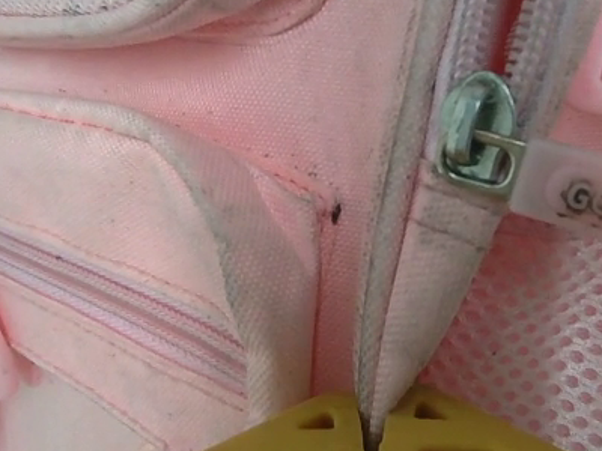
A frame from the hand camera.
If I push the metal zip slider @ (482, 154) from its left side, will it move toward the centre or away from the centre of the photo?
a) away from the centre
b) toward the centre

a)

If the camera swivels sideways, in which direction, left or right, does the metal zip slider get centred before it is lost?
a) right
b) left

a)

